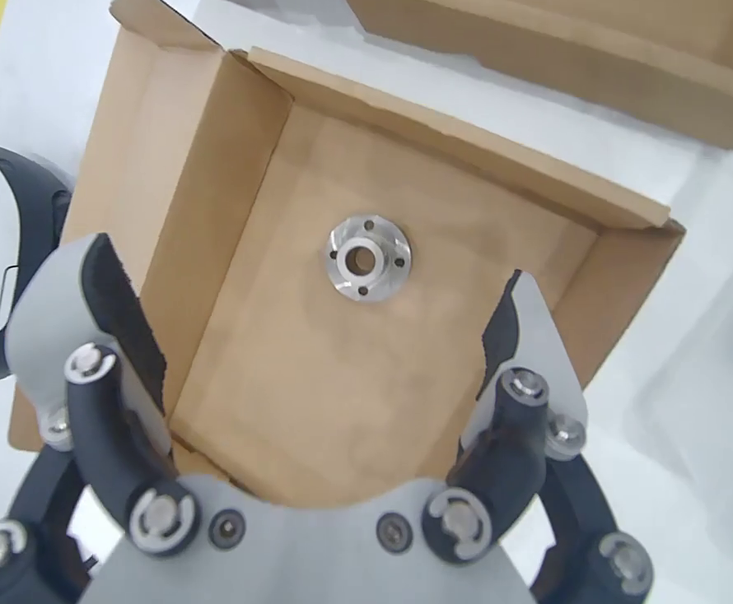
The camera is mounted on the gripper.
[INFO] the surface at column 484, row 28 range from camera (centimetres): 17.0
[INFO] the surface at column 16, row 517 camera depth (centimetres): 6.6
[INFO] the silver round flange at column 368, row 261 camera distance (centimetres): 25.4
